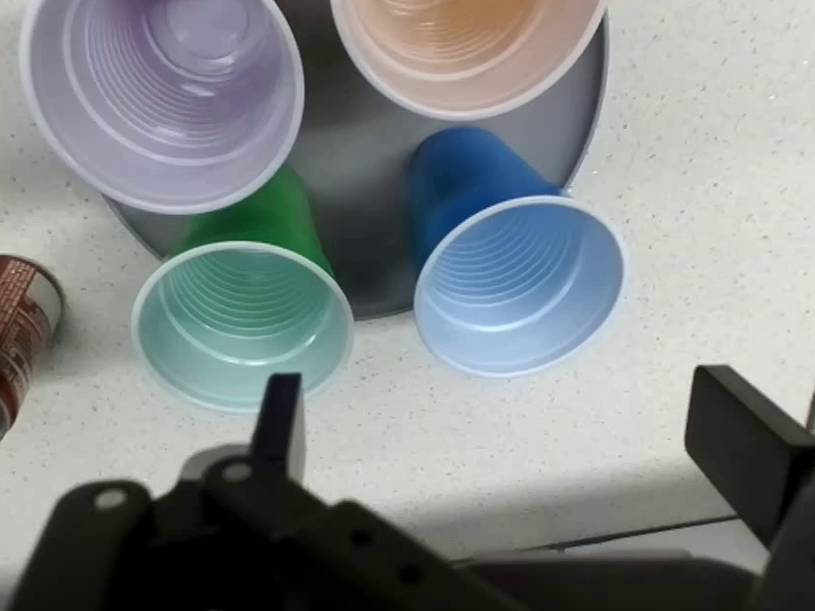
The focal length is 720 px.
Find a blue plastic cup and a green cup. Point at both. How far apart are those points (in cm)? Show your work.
Blue plastic cup: pixel (518, 254), depth ≈ 36.2 cm
Green cup: pixel (244, 318), depth ≈ 36.5 cm
Offset in the image plane ≈ 14.3 cm
Depth offset = 36.5 − 36.2 = 0.3 cm
Total distance = √(offset in the image plane² + depth offset²) = √(14.3² + 0.3²) = 14.3 cm
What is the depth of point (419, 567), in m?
0.084
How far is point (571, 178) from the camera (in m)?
0.389
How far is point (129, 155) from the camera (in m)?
0.279
